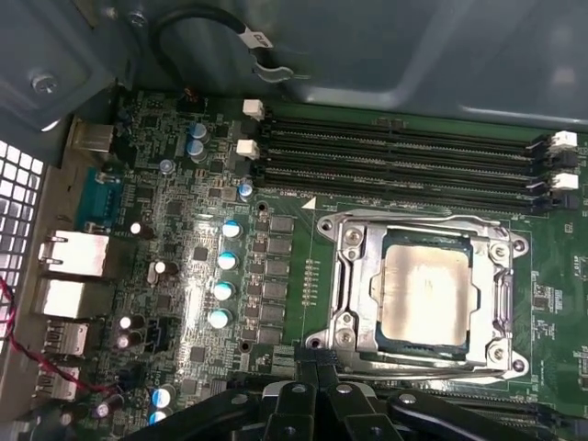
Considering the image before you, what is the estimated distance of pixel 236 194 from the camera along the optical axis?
7.12 inches

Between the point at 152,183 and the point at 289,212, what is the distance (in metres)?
0.071

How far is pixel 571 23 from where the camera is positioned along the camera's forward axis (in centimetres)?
12.3

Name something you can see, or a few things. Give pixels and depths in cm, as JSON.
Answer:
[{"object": "motherboard", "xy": [185, 231], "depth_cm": 17.9}]

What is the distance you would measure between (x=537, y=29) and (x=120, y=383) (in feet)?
0.687

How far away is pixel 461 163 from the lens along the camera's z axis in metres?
0.182

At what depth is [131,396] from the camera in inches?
6.51

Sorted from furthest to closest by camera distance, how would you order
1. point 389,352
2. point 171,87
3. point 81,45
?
1. point 171,87
2. point 389,352
3. point 81,45

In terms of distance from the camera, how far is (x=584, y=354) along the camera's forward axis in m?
0.170

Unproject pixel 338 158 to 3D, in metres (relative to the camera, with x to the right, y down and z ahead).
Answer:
(0.023, -0.034, 0.184)

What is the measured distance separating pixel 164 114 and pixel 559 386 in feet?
0.766

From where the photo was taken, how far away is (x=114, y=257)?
0.157m

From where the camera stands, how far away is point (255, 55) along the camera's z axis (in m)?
0.160

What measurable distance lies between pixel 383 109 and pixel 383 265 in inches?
3.24

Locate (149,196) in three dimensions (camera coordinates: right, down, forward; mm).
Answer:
(-72, -15, 181)

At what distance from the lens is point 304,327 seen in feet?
0.561

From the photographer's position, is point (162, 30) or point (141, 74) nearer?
point (162, 30)

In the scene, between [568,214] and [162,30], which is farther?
[568,214]
